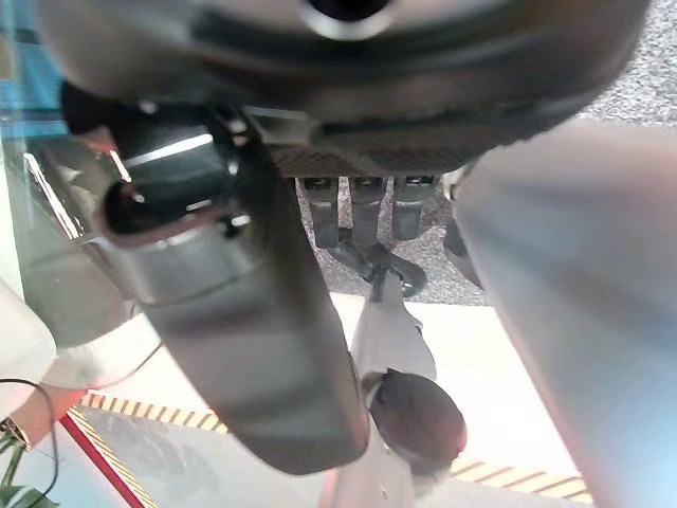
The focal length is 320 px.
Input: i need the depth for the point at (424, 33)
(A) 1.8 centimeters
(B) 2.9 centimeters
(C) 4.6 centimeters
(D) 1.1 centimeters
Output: (C) 4.6 centimeters
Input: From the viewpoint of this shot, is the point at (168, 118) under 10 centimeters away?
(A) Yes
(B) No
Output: (A) Yes
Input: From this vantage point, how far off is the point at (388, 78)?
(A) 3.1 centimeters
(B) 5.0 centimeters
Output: (B) 5.0 centimeters
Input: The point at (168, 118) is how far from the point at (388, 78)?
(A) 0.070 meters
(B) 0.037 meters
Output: (B) 0.037 meters
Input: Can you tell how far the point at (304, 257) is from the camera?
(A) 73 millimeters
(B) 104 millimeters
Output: (A) 73 millimeters
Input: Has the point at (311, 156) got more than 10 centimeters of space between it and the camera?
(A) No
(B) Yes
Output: (A) No
